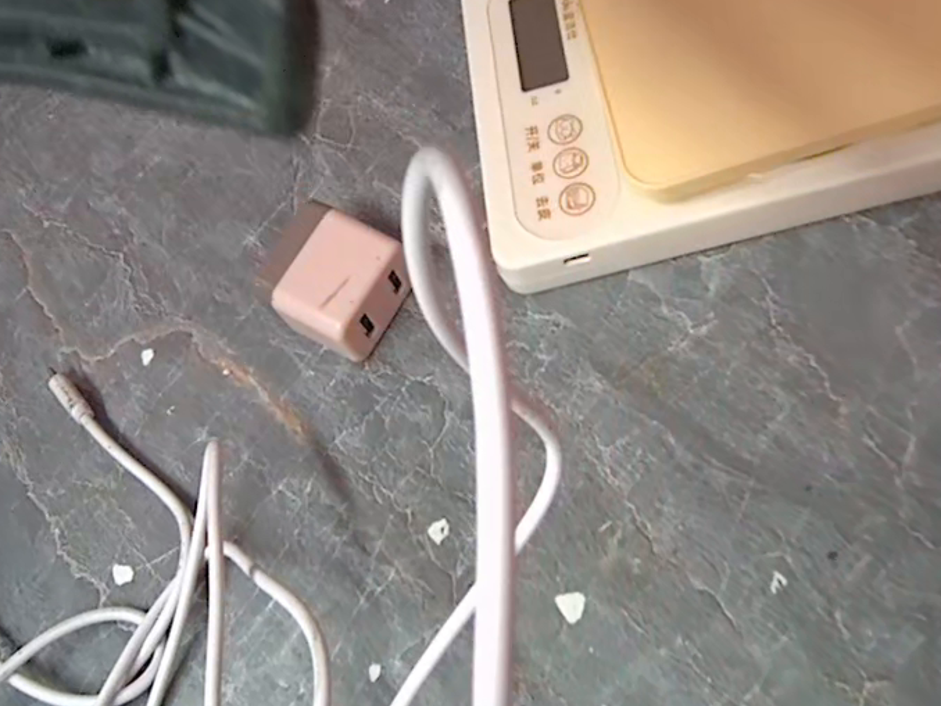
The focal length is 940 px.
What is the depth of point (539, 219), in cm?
32.2
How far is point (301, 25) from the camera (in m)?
0.076
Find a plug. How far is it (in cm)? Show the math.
Position in the image: (337, 267)
Endpoints: (306, 336), (363, 223)
Size in pixels = sqrt((363 - 306)^2 + (336 - 223)^2) = 127 px
Real size ≈ 4.2 cm
Depth = focal length * real size / size in pixels = 940 * 4.2 / 127 = 31.1 cm
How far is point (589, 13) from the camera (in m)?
0.340
